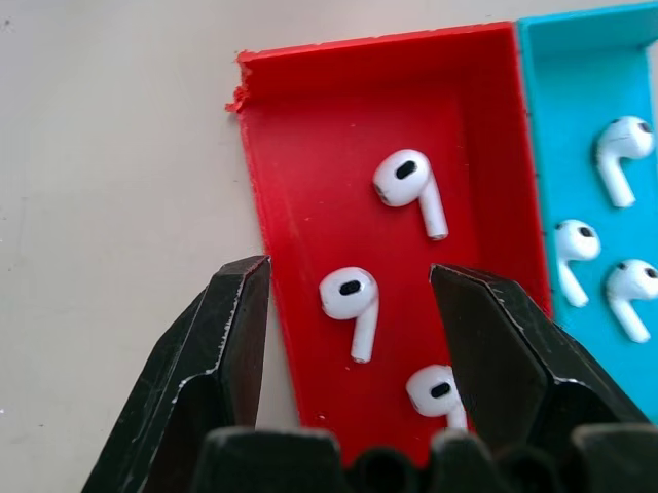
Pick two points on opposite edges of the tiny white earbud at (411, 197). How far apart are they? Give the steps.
Actual size ≈ 1.6 cm
Endpoints: (389, 205), (437, 189)
Size in pixels = sqrt((437 - 389)^2 + (205 - 189)^2) = 51 px
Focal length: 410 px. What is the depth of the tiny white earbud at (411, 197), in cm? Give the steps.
Depth = focal length * actual size / size in pixels = 410 * 1.6 / 51 = 12.9 cm
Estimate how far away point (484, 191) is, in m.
0.128
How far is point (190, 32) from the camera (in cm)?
12.0
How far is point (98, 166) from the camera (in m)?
0.118
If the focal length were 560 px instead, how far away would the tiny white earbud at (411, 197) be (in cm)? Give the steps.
Depth = focal length * actual size / size in pixels = 560 * 1.6 / 51 = 17.6 cm
